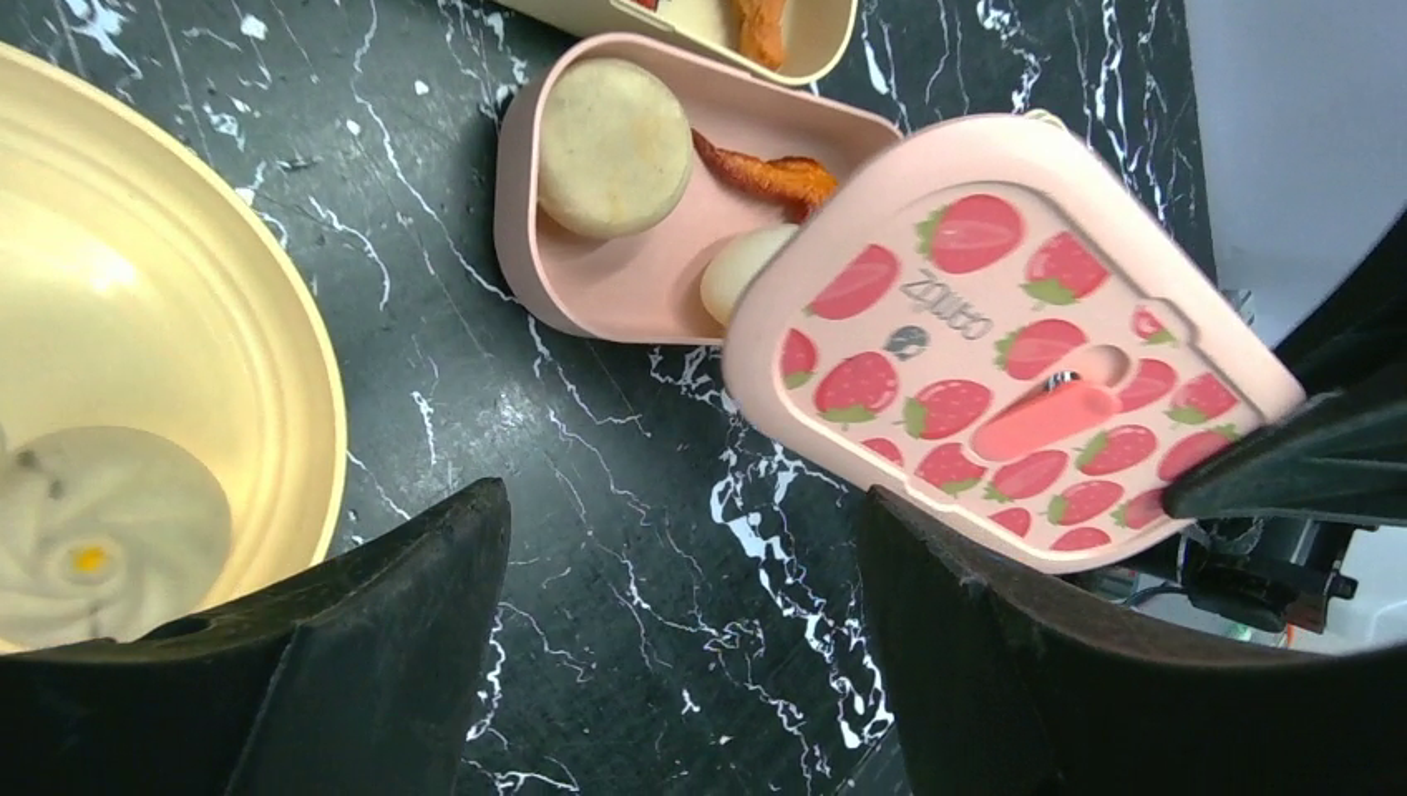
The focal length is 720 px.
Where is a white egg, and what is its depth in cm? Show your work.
Pixel: (754, 241)
Endpoints: (707, 309), (769, 227)
Apparent span = sqrt((769 - 707)**2 + (309 - 227)**2) = 103 px
Real span ~ 4.1 cm
Depth = focal length * real span / apparent span = 720 * 4.1 / 103 = 28.7 cm
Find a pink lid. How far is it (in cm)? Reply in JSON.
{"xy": [989, 349], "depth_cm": 18.0}
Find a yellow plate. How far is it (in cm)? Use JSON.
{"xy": [163, 335], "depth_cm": 20.1}
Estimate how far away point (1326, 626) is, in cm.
42.9
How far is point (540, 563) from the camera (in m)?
0.286
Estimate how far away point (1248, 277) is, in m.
0.646
